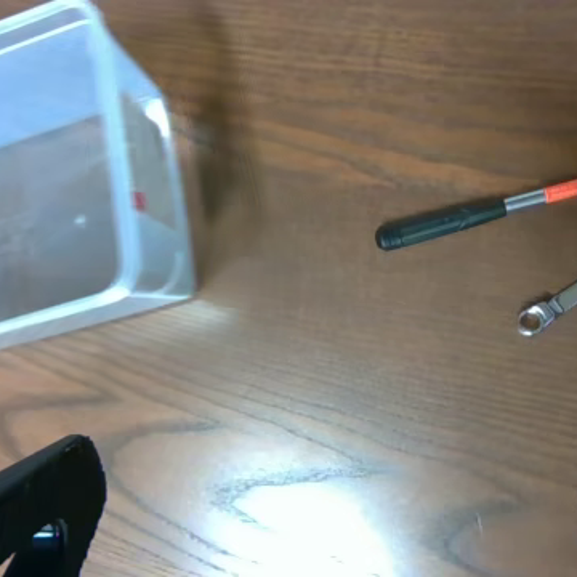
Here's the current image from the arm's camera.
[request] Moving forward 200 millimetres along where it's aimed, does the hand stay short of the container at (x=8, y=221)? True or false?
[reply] true
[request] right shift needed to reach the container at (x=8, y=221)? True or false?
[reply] false
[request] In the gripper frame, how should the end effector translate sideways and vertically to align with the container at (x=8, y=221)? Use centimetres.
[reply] The gripper should go 26.1 centimetres to the left and 5.2 centimetres down.
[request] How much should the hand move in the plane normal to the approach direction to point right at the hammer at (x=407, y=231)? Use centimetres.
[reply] The sideways and vertical offset from the gripper's axis to the hammer at (x=407, y=231) is 4.4 centimetres to the right and 3.6 centimetres down.
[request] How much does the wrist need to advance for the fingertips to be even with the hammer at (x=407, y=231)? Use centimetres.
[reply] 24.8 centimetres more.
